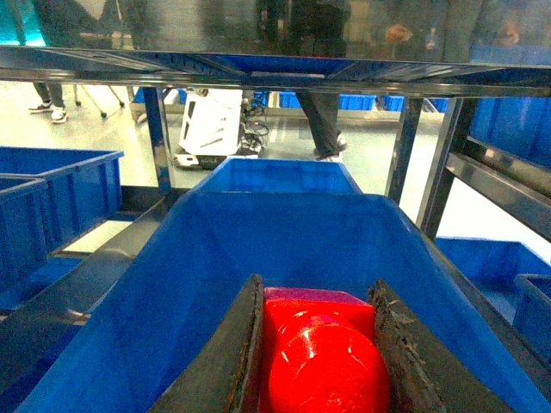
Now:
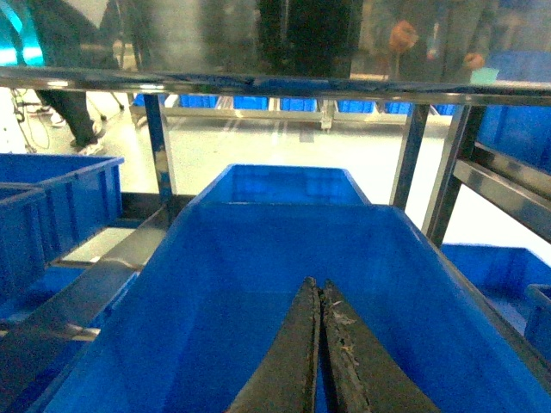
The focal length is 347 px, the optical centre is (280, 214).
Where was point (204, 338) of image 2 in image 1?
[200, 322]
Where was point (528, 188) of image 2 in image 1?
[519, 181]
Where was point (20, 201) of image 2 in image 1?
[22, 191]
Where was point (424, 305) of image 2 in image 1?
[411, 288]
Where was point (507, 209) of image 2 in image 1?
[499, 202]
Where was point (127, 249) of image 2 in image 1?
[126, 239]
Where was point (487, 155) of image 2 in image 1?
[479, 148]
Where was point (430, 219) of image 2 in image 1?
[423, 212]
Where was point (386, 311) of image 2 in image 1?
hidden
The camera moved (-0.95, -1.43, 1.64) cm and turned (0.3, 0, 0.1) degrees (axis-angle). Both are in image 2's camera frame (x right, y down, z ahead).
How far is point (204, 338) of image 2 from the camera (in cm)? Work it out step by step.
In image 1: (200, 322)
Lens distortion: small
With the camera's turn undone = (200, 322) rotated by (-0.3, 0, -0.1) degrees = (200, 324)
Parallax in y = 324 - 338 = -14 px
Pixels from centre = 324 - 214 = 110 px
Depth = (focal length × move down - pixels from centre × move ahead) / parallax = (347 × (-1.43) - 110 × 1.64) / (-14) = (-496.21 - 180.4) / (-14) = -676.61 / (-14) = 48.3 cm
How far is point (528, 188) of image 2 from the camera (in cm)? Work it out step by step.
In image 1: (519, 181)
Lens distortion: small
With the camera's turn undone = (519, 181) rotated by (-0.3, 0, -0.1) degrees = (519, 182)
Parallax in x = 519 - 528 = -9 px, too small to triangulate
Depth by eye ≈ 65.2 cm
